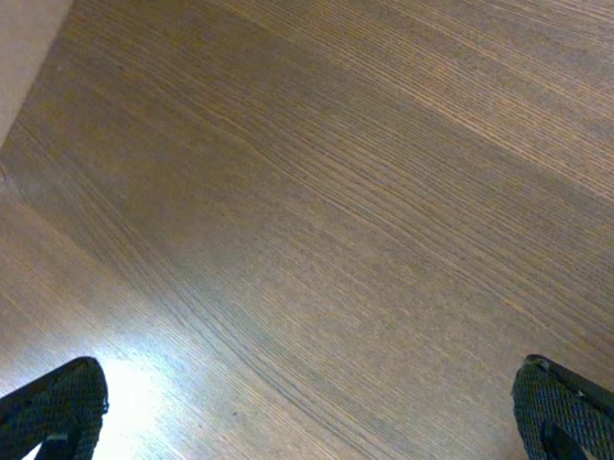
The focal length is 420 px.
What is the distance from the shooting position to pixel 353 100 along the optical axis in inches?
14.05

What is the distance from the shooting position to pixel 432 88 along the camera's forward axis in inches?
13.30

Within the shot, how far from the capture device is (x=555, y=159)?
1.009 ft

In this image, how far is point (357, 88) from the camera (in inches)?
14.04

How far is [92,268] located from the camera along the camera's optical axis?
0.425m

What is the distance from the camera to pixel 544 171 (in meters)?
0.309

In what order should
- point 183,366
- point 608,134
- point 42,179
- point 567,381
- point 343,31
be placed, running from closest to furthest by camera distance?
point 567,381 < point 608,134 < point 343,31 < point 183,366 < point 42,179

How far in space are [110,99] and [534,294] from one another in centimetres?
43.5

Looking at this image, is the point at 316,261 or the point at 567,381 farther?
the point at 316,261

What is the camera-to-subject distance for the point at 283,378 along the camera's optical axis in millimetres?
358

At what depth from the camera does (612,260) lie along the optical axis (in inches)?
11.51

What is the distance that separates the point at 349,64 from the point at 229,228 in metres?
0.180

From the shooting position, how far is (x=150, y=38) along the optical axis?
42.4cm

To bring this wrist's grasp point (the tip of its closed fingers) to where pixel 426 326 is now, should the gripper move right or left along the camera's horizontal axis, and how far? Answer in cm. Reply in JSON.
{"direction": "right", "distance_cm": 9.4}

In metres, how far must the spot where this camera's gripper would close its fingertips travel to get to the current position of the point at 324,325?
0.260

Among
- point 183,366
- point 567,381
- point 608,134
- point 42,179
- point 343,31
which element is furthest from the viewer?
point 42,179

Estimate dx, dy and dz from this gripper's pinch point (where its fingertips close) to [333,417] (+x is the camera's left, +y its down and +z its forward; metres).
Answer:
(-0.021, 0.122, 0.248)

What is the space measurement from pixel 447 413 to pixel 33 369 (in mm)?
415

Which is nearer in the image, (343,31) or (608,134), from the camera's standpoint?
(608,134)

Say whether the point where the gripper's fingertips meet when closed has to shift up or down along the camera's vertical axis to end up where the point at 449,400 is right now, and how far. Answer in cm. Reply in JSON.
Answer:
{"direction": "down", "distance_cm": 9.8}

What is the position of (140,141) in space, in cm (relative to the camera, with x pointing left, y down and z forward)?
(16.7, -8.9, 41.8)

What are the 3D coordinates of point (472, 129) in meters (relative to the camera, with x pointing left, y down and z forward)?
(-0.132, -0.080, 0.327)

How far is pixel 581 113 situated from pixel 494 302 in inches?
6.15

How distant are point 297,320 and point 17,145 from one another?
37.6 cm

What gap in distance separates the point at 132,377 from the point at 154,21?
14.06 inches

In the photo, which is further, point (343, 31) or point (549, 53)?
point (343, 31)

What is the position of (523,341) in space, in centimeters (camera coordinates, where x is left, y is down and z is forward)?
(-16.2, 8.4, 30.6)
